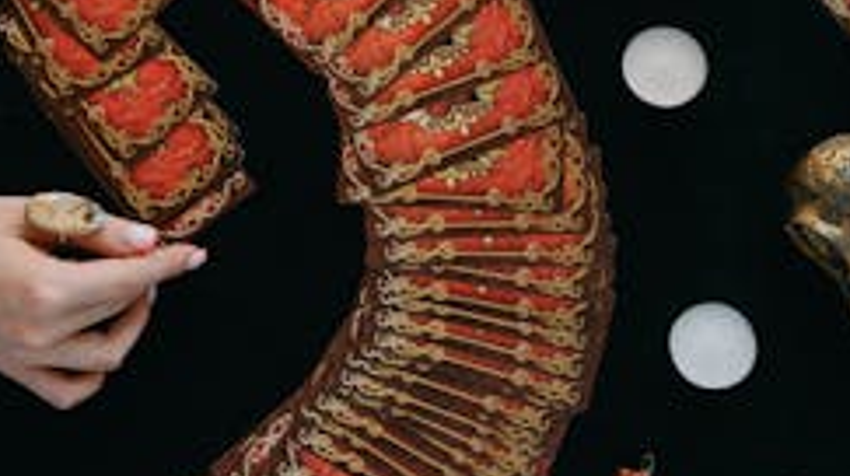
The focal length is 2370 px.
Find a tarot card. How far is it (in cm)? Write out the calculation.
Pixel: (540, 194)
Edge pixels: (369, 229), (599, 176)
Apparent size = √((599 - 369)² + (229 - 176)²) = 236 px
Actual size ≈ 9.7 cm
Distance = focal length · actual size / apparent size = 2370 · 9.7 / 236 = 97.4 cm
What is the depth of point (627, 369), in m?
0.96
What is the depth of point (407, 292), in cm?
96.8
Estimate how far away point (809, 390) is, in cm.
95.5
